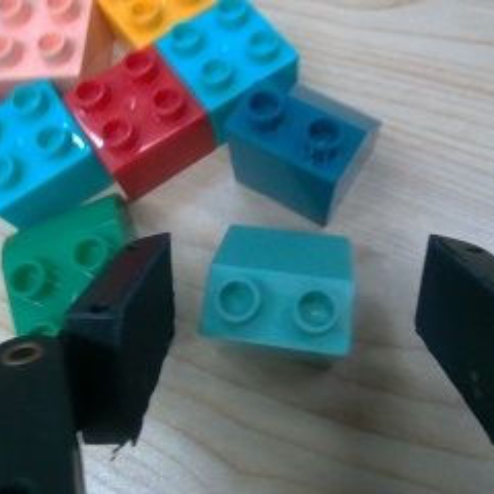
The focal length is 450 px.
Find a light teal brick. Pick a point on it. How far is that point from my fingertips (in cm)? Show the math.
Where the fingertips would meet: pixel (287, 272), depth: about 11.2 cm
Light teal brick: pixel (278, 291), depth: about 9.8 cm
Forward = object depth - fingertip depth = 9.8 - 11.2 = -1.4 cm
Right of the fingertips: about -0.3 cm
Down from the fingertips: about 0.3 cm
Total distance = sqrt(forward^2 + right^2 + down^2) = sqrt((-1.4)^2 + (-0.3)^2 + 0.3^2) = 1.5 cm
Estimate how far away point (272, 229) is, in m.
0.119
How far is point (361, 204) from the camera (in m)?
0.132
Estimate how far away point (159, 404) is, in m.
0.117
